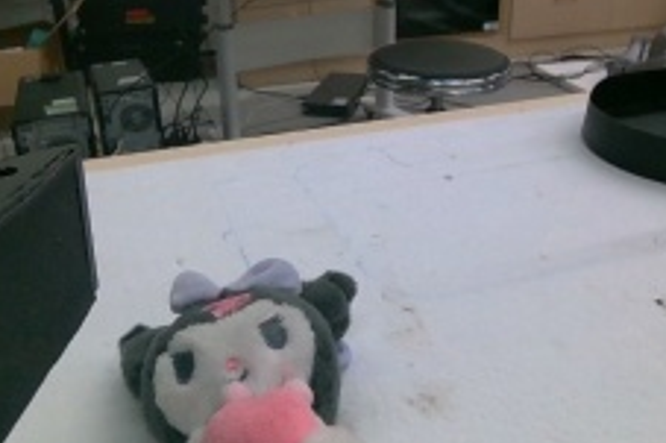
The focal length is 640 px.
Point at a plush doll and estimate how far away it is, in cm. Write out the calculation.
Location: (230, 371)
Edge pixels: (137, 396), (338, 372)
Size in the image = √((338 - 137)² + (396 - 372)²) = 202 px
True size ≈ 6.2 cm
Distance = focal length · true size / size in the image = 640 · 6.2 / 202 = 19.6 cm
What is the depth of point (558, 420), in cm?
22.6
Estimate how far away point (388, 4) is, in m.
2.08
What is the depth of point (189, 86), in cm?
277.6
